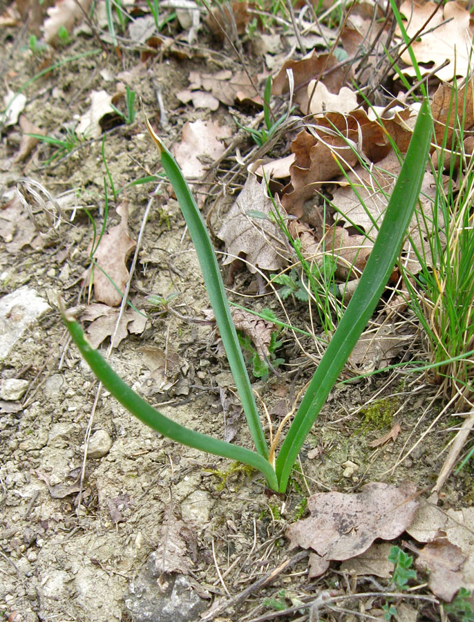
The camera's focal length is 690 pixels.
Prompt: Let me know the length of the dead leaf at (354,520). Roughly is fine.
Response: 6 centimetres

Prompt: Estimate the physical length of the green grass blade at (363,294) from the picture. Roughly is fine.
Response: 17 centimetres

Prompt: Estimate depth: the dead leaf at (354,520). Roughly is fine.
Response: 31 centimetres

